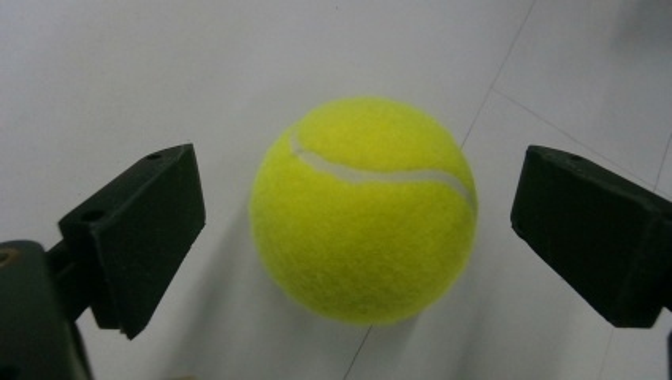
**Question:** How far into the scene is the spot at <18, 24>, counting from the camera?
**Answer:** Estimated at 13.6 cm.

**Question:** quick check: the spot at <404, 255> or the spot at <133, 141> closer to cam?
**Answer:** The spot at <404, 255> is nearer.

**Question:** What's the camera's distance to the spot at <45, 155>?
**Answer:** Close to 12.5 cm.

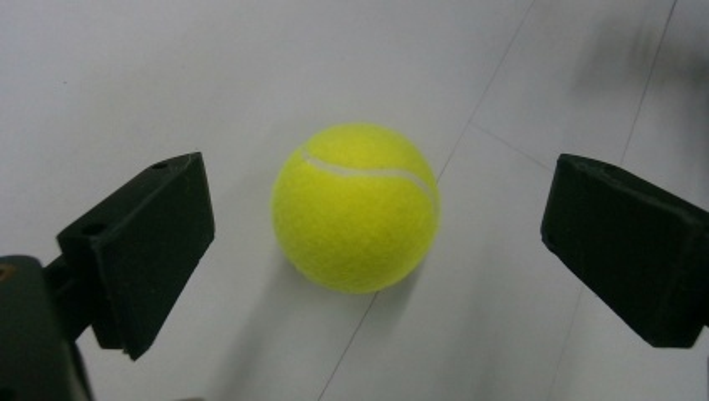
**Question:** How far into the scene is the spot at <173, 378>, counting from the camera?
**Answer:** Estimated at 14.4 cm.

**Question:** quick check: the spot at <251, 233> or the spot at <676, 67> closer to cam?
**Answer:** The spot at <251, 233> is nearer.

**Question:** What's the camera's distance to the spot at <69, 157>?
**Answer:** Close to 16.8 cm.

